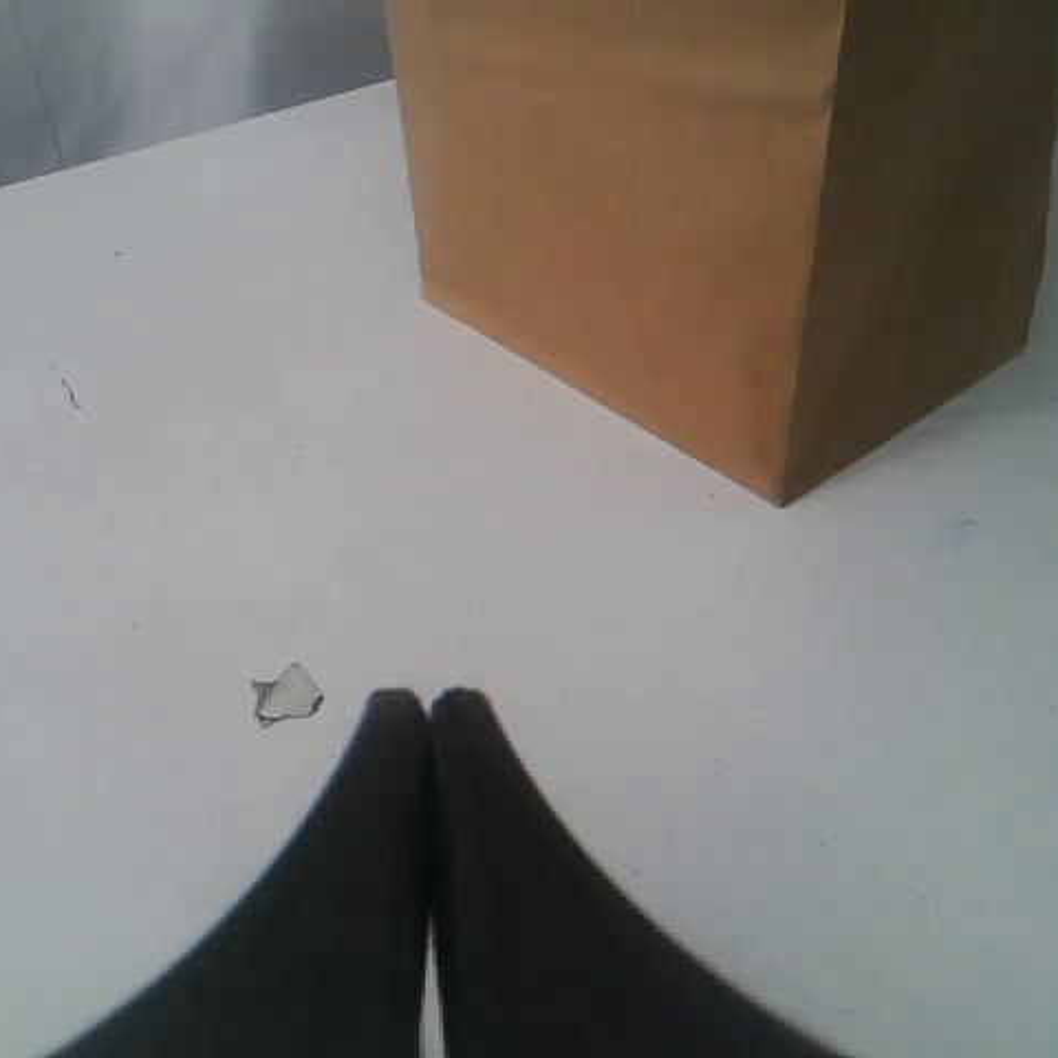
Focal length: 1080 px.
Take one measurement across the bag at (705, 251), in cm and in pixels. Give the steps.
Real size ≈ 23.5 cm
Opposite edges: (422, 251), (1043, 251)
Apparent size = 1043 − 422 = 621 px
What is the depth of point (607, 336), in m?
0.40
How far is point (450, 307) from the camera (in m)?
0.48
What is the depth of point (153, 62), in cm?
75.4
